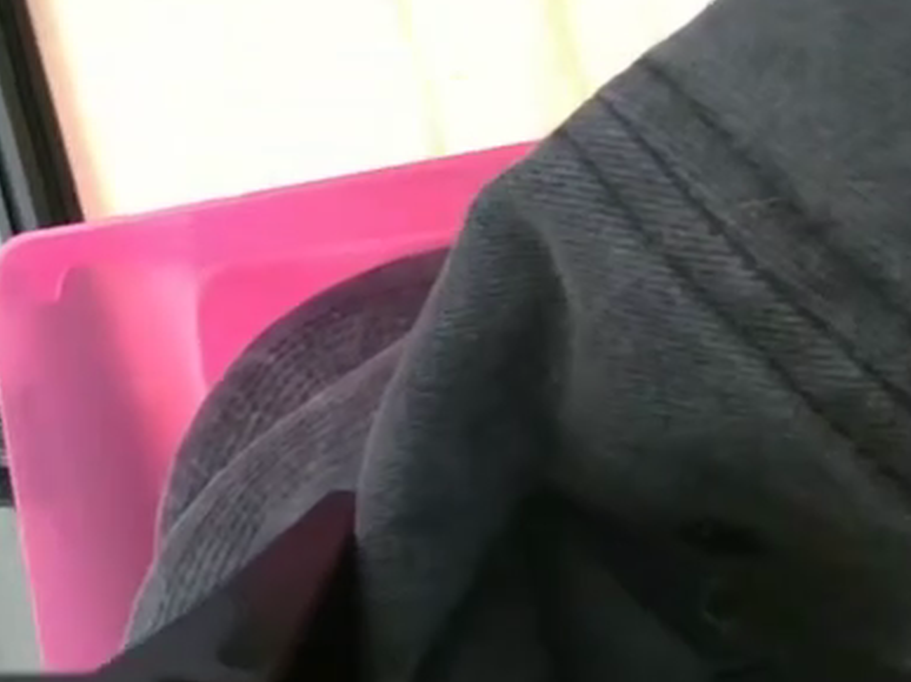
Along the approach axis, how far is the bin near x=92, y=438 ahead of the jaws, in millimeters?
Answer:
Roughly 99 millimeters.
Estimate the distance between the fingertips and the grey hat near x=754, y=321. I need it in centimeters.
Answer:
Something like 5.2 centimeters.
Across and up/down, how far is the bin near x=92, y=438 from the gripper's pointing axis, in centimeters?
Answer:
Shift 9.1 centimeters left and 2.8 centimeters down.
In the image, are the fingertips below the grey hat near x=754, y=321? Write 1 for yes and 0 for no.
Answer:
1.
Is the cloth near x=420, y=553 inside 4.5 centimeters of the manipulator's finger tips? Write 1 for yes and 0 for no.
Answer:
1
